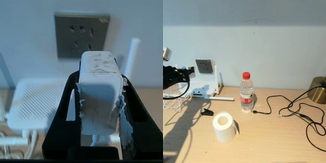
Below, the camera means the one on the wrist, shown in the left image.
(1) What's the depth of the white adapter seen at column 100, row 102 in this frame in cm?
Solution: It's 10.6 centimeters away.
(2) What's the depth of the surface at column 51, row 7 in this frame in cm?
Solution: The depth is 22.9 centimeters.
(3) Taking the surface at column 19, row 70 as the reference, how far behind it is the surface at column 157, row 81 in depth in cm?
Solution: 7.0 centimeters behind.
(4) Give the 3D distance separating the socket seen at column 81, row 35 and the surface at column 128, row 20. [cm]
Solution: ~8.4 centimeters
